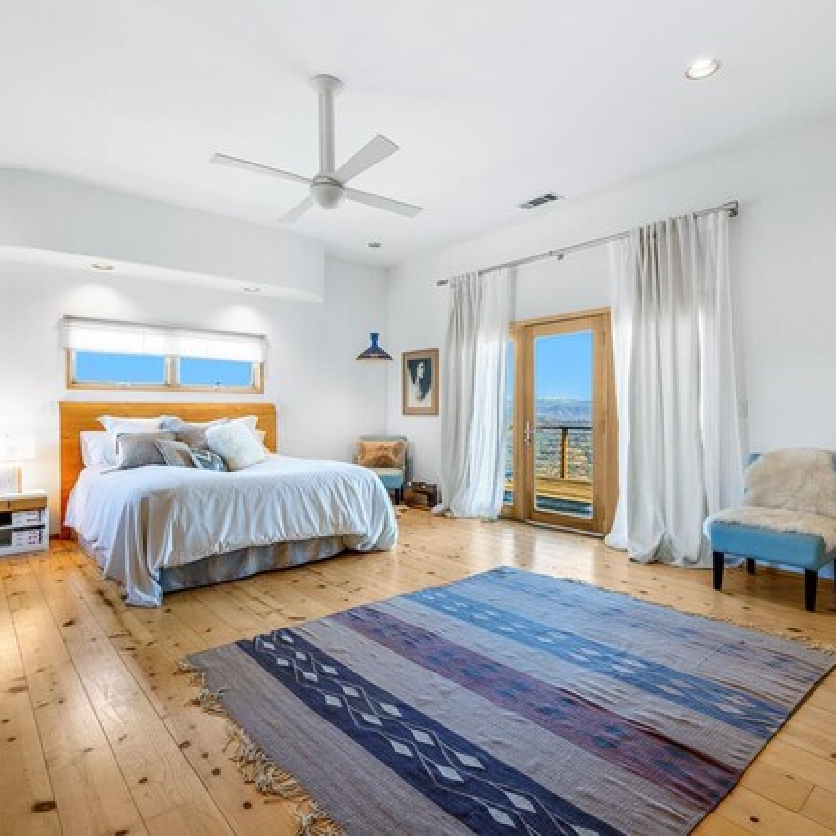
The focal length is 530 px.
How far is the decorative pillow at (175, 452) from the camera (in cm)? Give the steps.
Edges: (156, 439), (195, 466)
True size ~ 39.0 cm
Size in the image = sqrt((195 - 156)**2 + (466 - 439)**2) = 47 px
Depth = focal length * true size / size in the image = 530 * 39.0 / 47 = 439.8 cm
